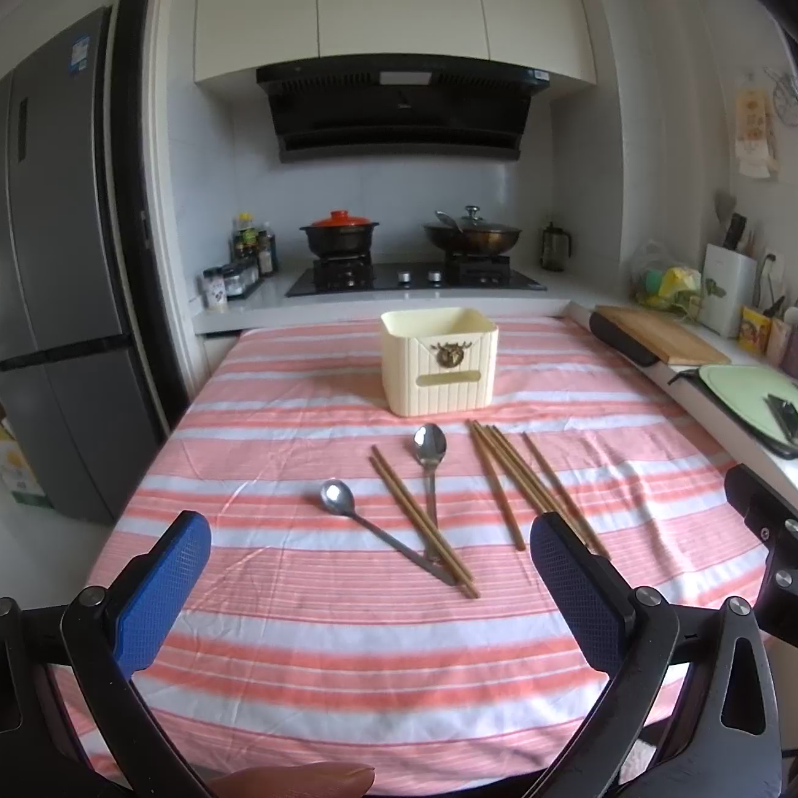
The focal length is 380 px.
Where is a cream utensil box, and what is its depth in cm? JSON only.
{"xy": [439, 356], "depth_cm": 50.4}
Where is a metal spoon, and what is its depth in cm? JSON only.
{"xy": [336, 497], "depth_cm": 39.2}
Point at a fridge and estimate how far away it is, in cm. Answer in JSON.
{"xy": [60, 333], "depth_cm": 84.9}
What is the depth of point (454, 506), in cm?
39.3
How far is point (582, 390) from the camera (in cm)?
58.3
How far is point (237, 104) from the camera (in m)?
1.027
